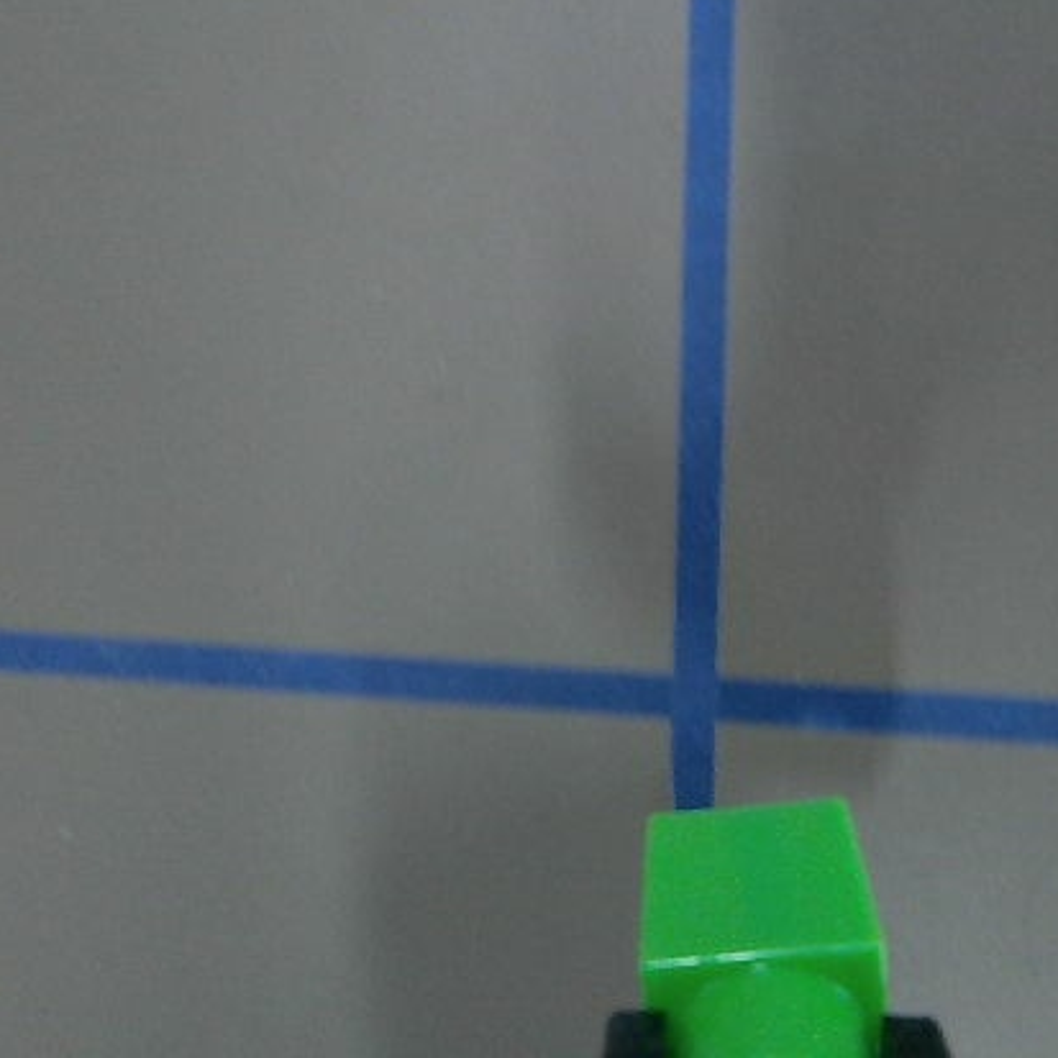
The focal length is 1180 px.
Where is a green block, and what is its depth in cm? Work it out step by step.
Pixel: (762, 941)
Opposite edges: (644, 928), (879, 928)
Size in the image = 879 - 644 = 235 px
Physical size: about 3.1 cm
Depth = focal length * physical size / size in the image = 1180 * 3.1 / 235 = 15.6 cm
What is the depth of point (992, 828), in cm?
26.3
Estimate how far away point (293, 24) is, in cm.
27.4
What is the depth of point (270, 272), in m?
0.28
